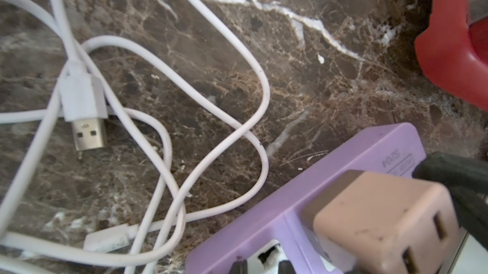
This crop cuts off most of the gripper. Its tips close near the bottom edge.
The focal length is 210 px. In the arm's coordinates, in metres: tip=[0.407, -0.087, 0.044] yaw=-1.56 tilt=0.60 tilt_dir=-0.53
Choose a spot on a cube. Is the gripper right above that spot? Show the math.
Cube: at (383, 226)
Going straight down, the gripper lands at: (257, 267)
Offset right in the image ~ 0.028 m
Offset up in the image ~ 0.028 m
Image right, in the arm's axes = (cos(yaw), sin(yaw)) = (cos(-1.56), sin(-1.56)) = (0.011, -1.000)
Image up, in the arm's axes = (-sin(yaw), cos(yaw)) = (1.000, 0.011)
Move = offset right * image right + offset up * image up = 0.028 * (0.011, -1.000) + 0.028 * (1.000, 0.011) = (0.028, -0.028) m
New position = tip + move = (0.407, -0.087) + (0.028, -0.028) = (0.435, -0.115) m
Length of the move = sqrt(0.028**2 + (-0.028)**2) = 0.040 m
Lined up (within 0.02 m)? 0.040 >= 0.02, so no
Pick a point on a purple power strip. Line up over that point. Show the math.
Purple power strip: at (288, 200)
Going straight down, the gripper lands at: (257, 267)
Offset right in the image ~ 0.020 m
Offset up in the image ~ 0.028 m
Image right, in the arm's axes = (cos(yaw), sin(yaw)) = (cos(-1.56), sin(-1.56)) = (0.011, -1.000)
Image up, in the arm's axes = (-sin(yaw), cos(yaw)) = (1.000, 0.011)
Move = offset right * image right + offset up * image up = 0.020 * (0.011, -1.000) + 0.028 * (1.000, 0.011) = (0.028, -0.020) m
New position = tip + move = (0.407, -0.087) + (0.028, -0.020) = (0.435, -0.107) m
Length of the move = sqrt(0.028**2 + (-0.020)**2) = 0.034 m
Lined up before moving (within 0.02 m)? 0.034 >= 0.02, so no
